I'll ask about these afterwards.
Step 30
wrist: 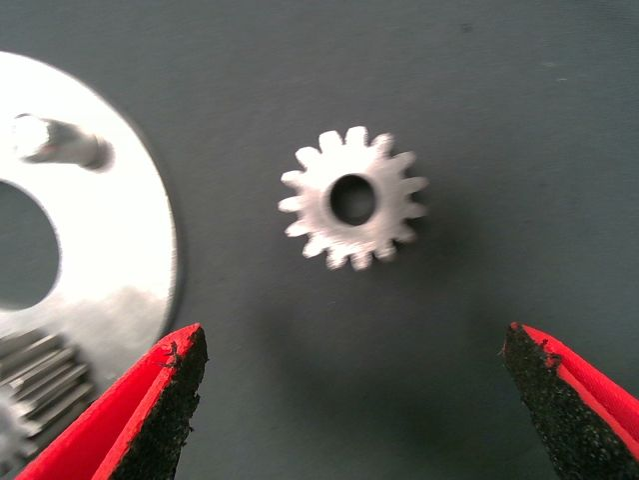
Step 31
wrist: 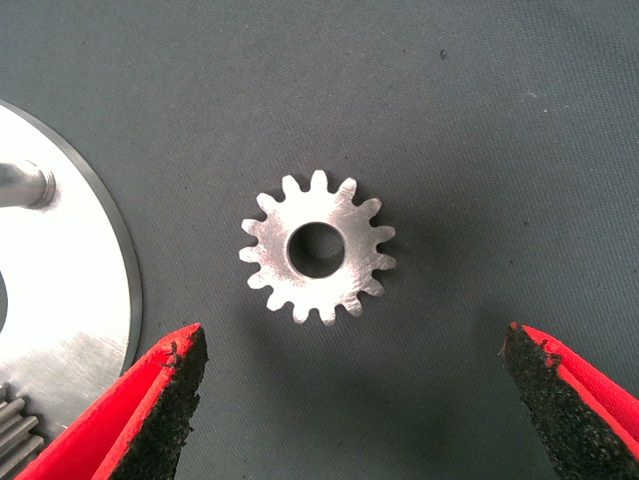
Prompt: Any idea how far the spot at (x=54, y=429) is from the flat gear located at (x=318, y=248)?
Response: 11.7 cm

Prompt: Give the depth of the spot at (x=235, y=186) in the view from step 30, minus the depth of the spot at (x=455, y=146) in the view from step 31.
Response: 2.1 cm

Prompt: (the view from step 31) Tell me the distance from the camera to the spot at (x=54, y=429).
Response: 13.8 cm

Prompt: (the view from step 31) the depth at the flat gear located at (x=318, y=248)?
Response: 12.7 cm

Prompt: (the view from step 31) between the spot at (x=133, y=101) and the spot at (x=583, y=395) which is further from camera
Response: The spot at (x=133, y=101)

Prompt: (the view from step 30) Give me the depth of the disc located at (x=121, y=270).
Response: 14.2 cm

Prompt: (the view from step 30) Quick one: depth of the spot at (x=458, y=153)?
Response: 13.1 cm

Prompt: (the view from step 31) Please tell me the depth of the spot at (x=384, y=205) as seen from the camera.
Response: 12.3 cm

